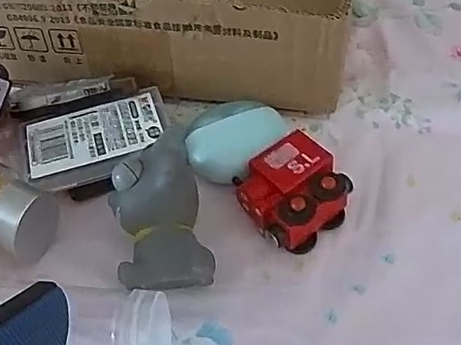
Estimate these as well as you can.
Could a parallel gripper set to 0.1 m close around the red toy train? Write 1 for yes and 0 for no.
1
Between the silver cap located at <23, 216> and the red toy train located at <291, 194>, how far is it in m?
0.132 m
